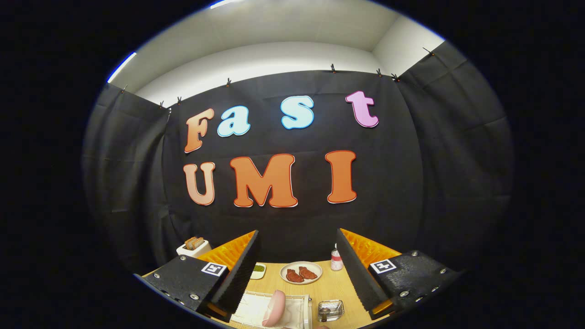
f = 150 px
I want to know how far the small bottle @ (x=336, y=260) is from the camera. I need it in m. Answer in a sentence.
In camera coordinates, the small bottle @ (x=336, y=260) has a depth of 0.521 meters.
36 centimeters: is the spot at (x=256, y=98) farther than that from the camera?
Yes
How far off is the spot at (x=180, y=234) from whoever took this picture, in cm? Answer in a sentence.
From the lens, the spot at (x=180, y=234) is about 73.8 centimeters away.
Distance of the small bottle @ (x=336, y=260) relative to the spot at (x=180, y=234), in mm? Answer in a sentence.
The vector from the spot at (x=180, y=234) to the small bottle @ (x=336, y=260) has a length of 1042 millimeters.
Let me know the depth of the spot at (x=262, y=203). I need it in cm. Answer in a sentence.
From the viewpoint of this photo, the spot at (x=262, y=203) is 72.6 centimeters away.
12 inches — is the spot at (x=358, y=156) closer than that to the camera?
No
